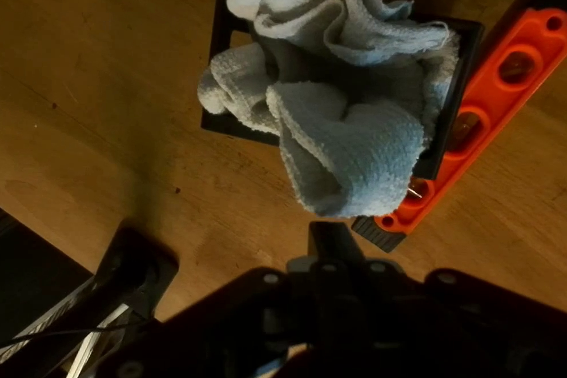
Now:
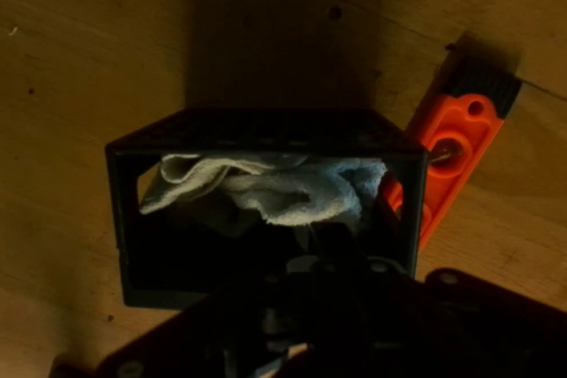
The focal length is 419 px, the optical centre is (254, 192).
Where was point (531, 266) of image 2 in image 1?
out of view
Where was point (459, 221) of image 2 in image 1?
[519, 145]
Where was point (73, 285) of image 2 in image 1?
[152, 154]
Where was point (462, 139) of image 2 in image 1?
[535, 53]
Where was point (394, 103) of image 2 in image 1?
[479, 16]
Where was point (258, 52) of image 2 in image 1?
out of view
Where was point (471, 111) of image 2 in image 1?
[549, 26]
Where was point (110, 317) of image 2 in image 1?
[177, 189]
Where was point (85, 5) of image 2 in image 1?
out of view
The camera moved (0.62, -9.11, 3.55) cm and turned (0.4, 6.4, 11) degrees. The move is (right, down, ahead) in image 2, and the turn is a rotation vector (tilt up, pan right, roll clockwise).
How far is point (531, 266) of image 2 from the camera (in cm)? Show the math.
Match in image 1: out of view, so can't triangulate
Estimated depth ≈ 31.5 cm
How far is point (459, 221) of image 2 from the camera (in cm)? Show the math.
Match in image 1: (519, 145)
Lens distortion: small
Corrected for the turn = (519, 145) rotated by (-0.4, -6.4, -11) degrees = (445, 108)
Shift in y = 108 - 221 = -113 px
Pixels from centre = 108 - 192 = -84 px
Depth = (focal length × move down - pixels from centre × move ahead) / shift = (419 × (-9.11) - (-84) × 3.55) / (-113) = (-3817.09 - (-298.2)) / (-113) = -3518.89 / (-113) = 31.1 cm
